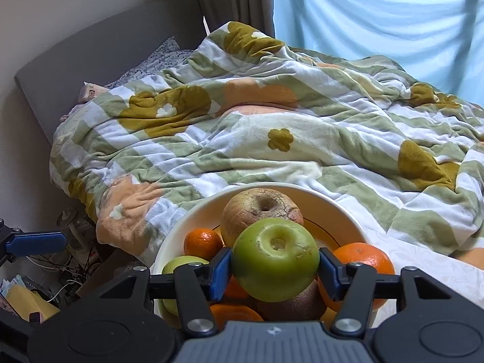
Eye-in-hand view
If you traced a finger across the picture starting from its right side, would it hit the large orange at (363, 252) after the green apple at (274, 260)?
no
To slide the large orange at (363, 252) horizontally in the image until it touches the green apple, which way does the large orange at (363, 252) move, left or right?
left
